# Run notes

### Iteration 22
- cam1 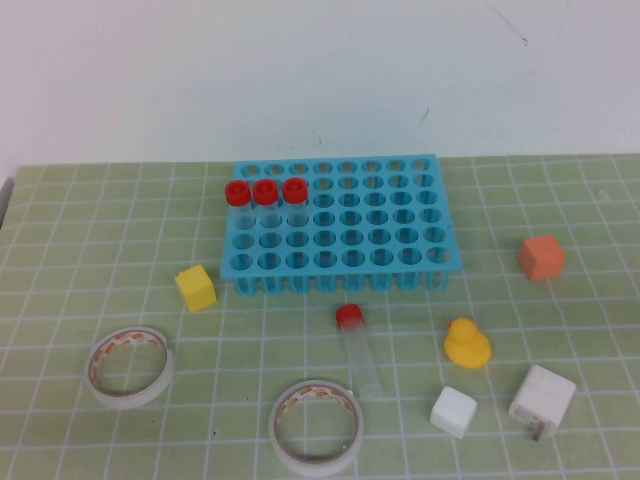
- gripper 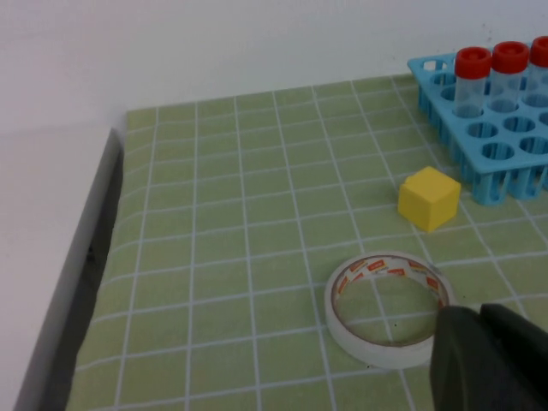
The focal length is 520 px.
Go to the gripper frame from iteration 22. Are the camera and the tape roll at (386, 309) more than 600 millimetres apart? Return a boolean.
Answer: False
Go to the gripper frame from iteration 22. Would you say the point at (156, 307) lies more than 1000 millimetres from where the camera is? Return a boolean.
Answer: False

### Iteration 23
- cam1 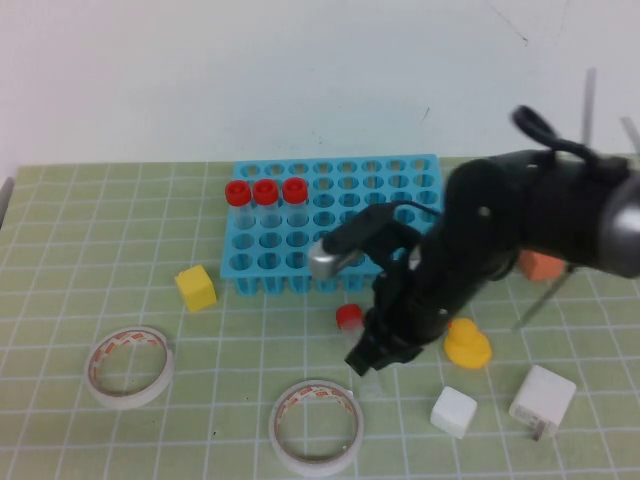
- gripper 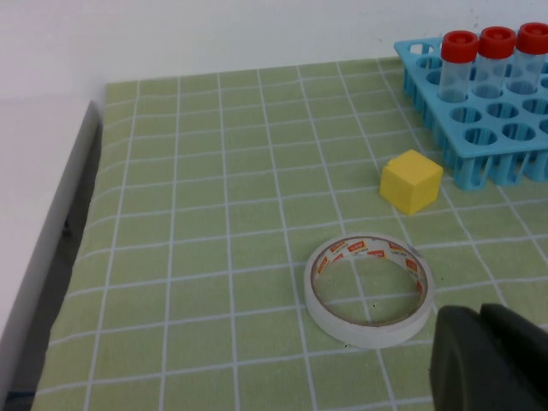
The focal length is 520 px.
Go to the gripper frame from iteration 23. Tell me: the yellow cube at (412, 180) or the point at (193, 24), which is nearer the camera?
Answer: yellow cube at (412, 180)
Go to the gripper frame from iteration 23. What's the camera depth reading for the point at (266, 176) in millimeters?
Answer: 523
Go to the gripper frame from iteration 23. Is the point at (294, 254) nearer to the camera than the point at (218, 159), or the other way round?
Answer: point at (294, 254)
